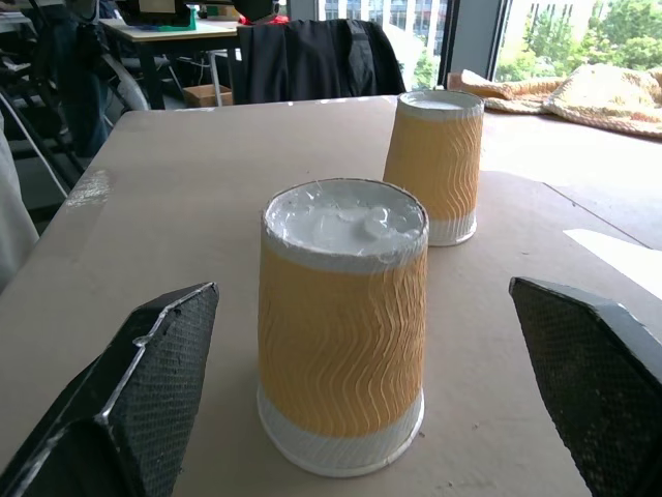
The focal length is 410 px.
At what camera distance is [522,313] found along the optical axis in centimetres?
9.6

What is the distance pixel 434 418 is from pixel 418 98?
0.20 m

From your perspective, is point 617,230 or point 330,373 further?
point 617,230

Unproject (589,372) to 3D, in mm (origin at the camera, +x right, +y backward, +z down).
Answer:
(46, -71, 22)

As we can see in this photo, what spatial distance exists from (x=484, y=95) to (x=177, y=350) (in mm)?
632

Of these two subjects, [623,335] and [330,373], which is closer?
[623,335]

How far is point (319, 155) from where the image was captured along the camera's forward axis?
41.6cm

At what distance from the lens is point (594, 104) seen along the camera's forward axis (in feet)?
1.72

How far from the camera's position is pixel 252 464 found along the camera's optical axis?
147 mm

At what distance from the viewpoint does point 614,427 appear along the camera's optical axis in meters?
0.07

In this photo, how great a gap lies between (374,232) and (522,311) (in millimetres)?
48

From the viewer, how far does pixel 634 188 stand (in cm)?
34.0

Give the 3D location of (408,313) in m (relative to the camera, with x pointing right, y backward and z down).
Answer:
(0.025, -0.127, 0.020)

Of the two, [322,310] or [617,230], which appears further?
[617,230]

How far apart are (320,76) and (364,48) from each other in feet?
0.53

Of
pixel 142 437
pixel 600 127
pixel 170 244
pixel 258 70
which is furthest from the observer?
pixel 258 70

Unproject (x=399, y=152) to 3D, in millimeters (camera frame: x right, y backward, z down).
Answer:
(47, -259, -61)

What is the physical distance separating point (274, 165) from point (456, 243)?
203mm

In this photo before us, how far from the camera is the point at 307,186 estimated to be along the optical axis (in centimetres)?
14.7

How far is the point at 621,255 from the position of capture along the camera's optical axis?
0.26 meters

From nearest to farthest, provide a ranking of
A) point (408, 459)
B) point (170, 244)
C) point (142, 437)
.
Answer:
point (142, 437) → point (408, 459) → point (170, 244)

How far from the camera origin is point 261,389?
0.524 ft

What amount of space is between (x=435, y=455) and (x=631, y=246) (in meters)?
0.21
